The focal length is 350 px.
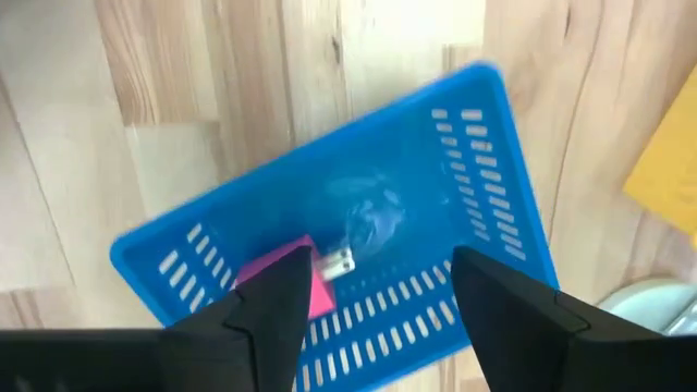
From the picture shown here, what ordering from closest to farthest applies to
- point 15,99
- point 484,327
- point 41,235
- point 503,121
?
1. point 484,327
2. point 503,121
3. point 15,99
4. point 41,235

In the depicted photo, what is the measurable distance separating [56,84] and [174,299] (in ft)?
0.363

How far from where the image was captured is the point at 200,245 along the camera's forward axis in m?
0.166

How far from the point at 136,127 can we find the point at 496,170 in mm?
164

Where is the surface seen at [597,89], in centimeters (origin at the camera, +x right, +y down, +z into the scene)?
(13.3, -5.8, 18.9)

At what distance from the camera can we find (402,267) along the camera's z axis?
20.3 centimetres

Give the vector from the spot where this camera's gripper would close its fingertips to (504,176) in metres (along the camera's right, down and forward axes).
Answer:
(0.053, -0.027, 0.035)

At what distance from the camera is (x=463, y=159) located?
166 millimetres

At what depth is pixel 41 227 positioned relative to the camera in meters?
0.173

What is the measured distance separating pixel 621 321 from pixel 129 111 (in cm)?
19.1

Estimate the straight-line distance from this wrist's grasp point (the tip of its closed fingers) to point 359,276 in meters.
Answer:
0.097

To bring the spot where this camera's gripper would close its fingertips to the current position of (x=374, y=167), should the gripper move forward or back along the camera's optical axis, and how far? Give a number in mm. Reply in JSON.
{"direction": "forward", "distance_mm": 75}

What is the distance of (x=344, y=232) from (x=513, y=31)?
0.437ft

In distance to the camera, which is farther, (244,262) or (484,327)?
(244,262)

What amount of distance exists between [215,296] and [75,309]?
0.092 m

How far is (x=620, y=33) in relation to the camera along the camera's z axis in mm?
181

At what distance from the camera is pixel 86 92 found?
15.7 cm

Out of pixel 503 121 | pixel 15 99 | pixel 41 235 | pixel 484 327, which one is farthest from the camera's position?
pixel 41 235

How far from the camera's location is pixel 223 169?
0.577 ft

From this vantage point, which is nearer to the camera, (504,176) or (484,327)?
(484,327)

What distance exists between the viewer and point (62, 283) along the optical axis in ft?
0.602

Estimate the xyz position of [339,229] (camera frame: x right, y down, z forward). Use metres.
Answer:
(-0.006, 0.017, 0.193)

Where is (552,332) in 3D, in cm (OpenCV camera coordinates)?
(3.6, 2.4, 6.2)

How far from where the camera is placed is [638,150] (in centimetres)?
20.3

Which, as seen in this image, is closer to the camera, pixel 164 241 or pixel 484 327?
pixel 484 327

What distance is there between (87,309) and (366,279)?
15.3 centimetres

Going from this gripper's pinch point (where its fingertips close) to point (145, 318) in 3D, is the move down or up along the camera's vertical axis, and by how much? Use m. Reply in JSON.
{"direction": "down", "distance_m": 0.049}
